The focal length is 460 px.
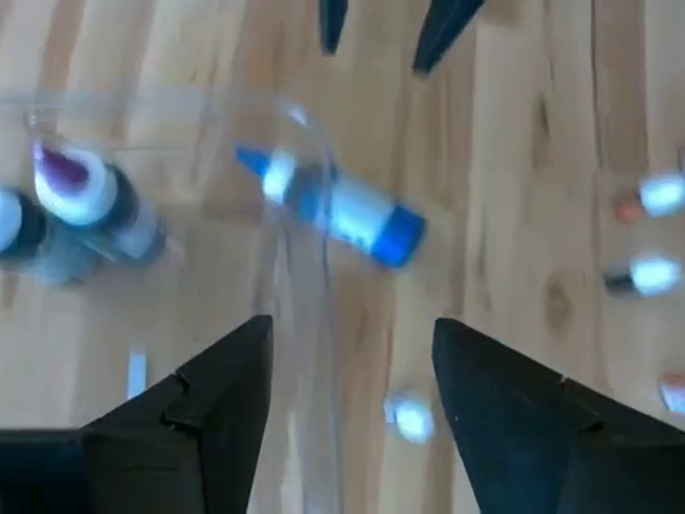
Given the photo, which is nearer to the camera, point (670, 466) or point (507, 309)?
point (670, 466)

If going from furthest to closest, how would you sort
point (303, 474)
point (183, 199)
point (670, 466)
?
point (183, 199) > point (303, 474) > point (670, 466)

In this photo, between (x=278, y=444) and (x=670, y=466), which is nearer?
(x=670, y=466)

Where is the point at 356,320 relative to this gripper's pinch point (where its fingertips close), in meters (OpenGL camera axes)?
(0.003, -0.018, -0.171)

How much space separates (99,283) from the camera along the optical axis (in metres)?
0.260

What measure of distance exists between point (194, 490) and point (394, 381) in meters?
0.232

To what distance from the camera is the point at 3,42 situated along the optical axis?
0.278m

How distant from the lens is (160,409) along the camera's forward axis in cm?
6.1

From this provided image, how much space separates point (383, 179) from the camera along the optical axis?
30.2 centimetres

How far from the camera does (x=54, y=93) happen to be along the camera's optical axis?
277 millimetres

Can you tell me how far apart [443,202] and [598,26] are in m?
0.194

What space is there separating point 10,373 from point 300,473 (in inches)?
6.68

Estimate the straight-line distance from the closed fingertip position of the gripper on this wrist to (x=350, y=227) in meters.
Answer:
0.159

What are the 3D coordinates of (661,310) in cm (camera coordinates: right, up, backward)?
(21.3, -3.6, -31.7)

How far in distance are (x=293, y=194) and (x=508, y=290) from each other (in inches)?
5.94

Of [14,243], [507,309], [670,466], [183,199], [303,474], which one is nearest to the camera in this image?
[670,466]

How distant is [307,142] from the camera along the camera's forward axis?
0.981ft

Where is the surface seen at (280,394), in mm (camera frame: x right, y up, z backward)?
(-36, -80, -265)

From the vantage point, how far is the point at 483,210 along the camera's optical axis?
1.015ft

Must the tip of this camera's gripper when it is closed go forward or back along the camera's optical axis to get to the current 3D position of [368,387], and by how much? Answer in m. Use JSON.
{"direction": "forward", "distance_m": 0.164}

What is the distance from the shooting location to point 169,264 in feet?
0.882

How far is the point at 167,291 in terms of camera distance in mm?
265

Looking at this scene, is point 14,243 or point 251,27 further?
point 251,27

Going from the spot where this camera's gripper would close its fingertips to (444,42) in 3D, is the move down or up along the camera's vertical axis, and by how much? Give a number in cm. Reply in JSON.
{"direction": "up", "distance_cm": 11.4}

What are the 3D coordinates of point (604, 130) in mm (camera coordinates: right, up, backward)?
(187, 90, -338)

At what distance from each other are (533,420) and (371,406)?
213 millimetres
